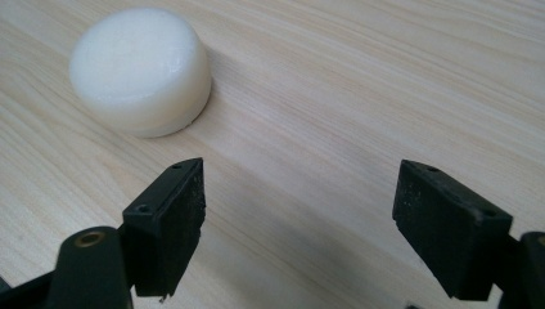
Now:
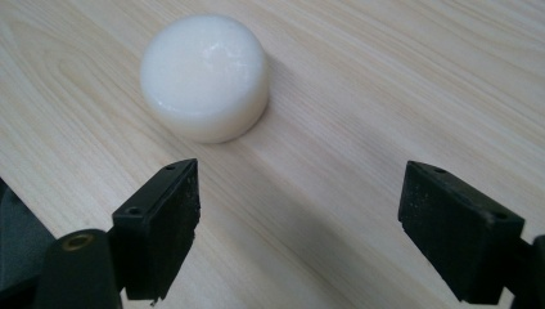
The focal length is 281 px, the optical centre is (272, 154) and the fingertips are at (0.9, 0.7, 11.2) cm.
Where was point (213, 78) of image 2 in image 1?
[144, 63]
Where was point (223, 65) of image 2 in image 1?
[154, 50]
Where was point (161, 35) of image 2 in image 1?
[91, 29]
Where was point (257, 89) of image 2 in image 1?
[192, 70]
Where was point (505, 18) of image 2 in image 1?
out of view
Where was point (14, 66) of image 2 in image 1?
out of view
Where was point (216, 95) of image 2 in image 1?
[149, 79]
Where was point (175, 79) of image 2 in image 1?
[105, 68]
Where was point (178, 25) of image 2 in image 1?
[108, 18]
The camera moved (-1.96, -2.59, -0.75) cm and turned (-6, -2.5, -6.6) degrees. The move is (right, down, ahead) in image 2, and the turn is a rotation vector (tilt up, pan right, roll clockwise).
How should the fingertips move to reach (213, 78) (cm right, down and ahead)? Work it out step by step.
Same point in image 1: (144, 63)
Lens distortion: small
Without the rotation = (144, 63) rotated by (6, 2.5, 6.6) degrees = (167, 17)
Disparity in y = 17 - 78 = -61 px
Pixels from centre = 17 - 154 = -137 px
Depth = (focal length * move down - pixels from centre * move ahead) / disparity = (281 * (-2.59) - (-137) * (-0.75)) / (-61) = (-727.79 - 102.75) / (-61) = -830.54 / (-61) = 13.6 cm
Right of the camera = (x - centre x) * depth / focal length = (213 - 272) * 13.6 / 281 = -2.9 cm
Down from the camera = (y - centre y) * depth / focal length = (78 - 154) * 13.6 / 281 = -3.7 cm
From the fingertips = (right, down, depth) - fingertips = (-2.9, -3.7, 13.6) - (0.9, 0.7, 11.2) = (-3.8, -4.4, 2.4) cm
Is that point where the fingertips would close? no
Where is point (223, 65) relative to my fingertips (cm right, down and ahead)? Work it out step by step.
Same point in image 1: (154, 50)
Lens distortion: small
Without the rotation = (154, 50) rotated by (6, 2.5, 6.6) degrees = (178, 4)
Disparity in y = 4 - 65 = -61 px
Pixels from centre = 4 - 154 = -150 px
Depth = (focal length * move down - pixels from centre * move ahead) / disparity = (281 * (-2.59) - (-150) * (-0.75)) / (-61) = (-727.79 - 112.5) / (-61) = -840.29 / (-61) = 13.8 cm
Right of the camera = (x - centre x) * depth / focal length = (223 - 272) * 13.8 / 281 = -2.4 cm
Down from the camera = (y - centre y) * depth / focal length = (65 - 154) * 13.8 / 281 = -4.4 cm
From the fingertips = (right, down, depth) - fingertips = (-2.4, -4.4, 13.8) - (0.9, 0.7, 11.2) = (-3.3, -5.1, 2.6) cm
Is that point where the fingertips would close? no
